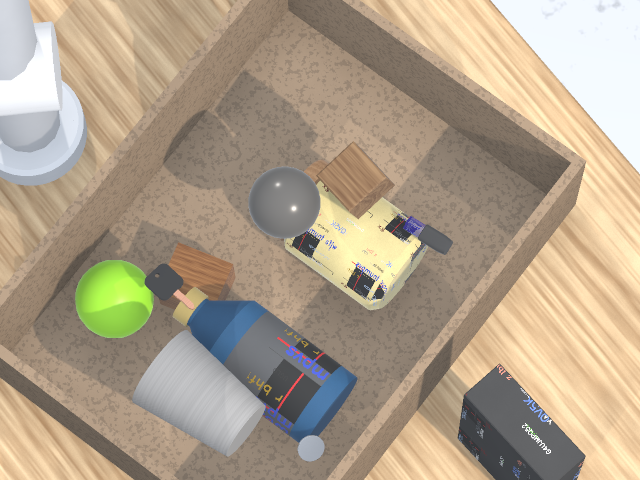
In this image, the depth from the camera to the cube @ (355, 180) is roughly 2.2 m.
